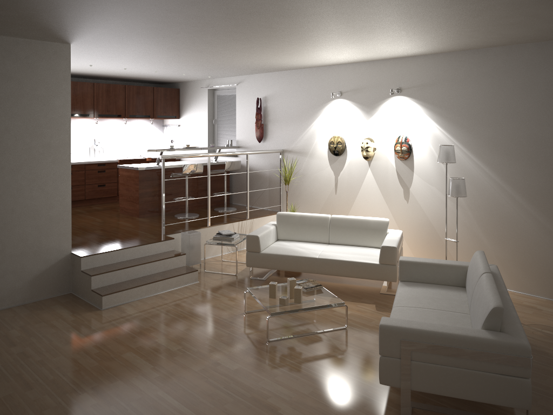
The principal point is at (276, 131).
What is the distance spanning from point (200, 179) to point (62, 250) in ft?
10.4

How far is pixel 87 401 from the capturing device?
127 inches

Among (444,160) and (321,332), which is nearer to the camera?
(321,332)

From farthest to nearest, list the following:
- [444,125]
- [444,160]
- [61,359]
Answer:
[444,125] → [444,160] → [61,359]

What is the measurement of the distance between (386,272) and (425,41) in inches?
100

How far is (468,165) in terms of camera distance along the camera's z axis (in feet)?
18.8

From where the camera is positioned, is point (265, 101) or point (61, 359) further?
point (265, 101)

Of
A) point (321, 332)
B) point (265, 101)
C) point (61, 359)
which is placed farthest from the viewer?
point (265, 101)

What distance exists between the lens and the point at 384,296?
206 inches

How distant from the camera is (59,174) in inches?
207

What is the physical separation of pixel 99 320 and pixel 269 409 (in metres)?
2.20

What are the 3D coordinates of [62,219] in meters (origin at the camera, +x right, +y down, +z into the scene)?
(-2.38, 0.97, 5.28)

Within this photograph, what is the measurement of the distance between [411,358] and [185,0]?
290 centimetres

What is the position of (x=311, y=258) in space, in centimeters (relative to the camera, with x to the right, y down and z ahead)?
(41, 145, 543)

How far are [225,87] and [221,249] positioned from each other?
3378 mm

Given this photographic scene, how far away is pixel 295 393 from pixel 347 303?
1792 millimetres

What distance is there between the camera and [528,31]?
461 centimetres

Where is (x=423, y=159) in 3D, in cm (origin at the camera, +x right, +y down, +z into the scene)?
(190, 36, 613)

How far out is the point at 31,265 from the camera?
504 centimetres

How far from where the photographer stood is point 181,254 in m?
5.84

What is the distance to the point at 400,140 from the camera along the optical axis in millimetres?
6298

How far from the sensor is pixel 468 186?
5.73 metres

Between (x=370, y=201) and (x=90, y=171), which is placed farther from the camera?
(x=90, y=171)
